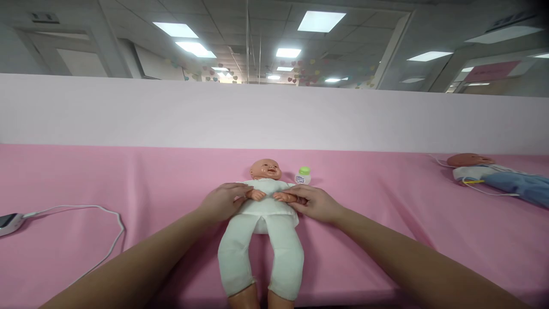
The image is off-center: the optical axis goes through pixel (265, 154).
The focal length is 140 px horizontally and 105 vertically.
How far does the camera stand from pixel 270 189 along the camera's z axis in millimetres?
418

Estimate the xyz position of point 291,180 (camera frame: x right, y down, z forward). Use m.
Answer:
(0.106, 0.141, 0.556)

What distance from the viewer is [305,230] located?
34.6 cm

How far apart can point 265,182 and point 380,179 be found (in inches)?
20.19

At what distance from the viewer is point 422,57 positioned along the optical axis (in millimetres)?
1670

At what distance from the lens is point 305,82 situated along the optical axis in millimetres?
2033

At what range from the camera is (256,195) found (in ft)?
1.192

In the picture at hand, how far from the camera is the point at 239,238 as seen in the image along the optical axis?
0.912 ft

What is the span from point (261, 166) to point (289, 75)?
540.8 cm

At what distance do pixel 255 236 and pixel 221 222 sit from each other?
0.319 ft

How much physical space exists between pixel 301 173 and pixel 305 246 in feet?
0.883

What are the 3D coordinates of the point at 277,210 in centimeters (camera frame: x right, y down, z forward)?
(3.0, 18.5, 34.1)

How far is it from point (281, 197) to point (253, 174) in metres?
0.167

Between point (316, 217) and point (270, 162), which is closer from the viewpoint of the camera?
point (316, 217)

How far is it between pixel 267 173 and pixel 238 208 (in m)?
0.162

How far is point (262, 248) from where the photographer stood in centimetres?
30.7

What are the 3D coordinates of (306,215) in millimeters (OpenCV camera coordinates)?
(99, 193, 327)

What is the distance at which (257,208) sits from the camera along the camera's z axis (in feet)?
1.131

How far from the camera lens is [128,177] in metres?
0.565
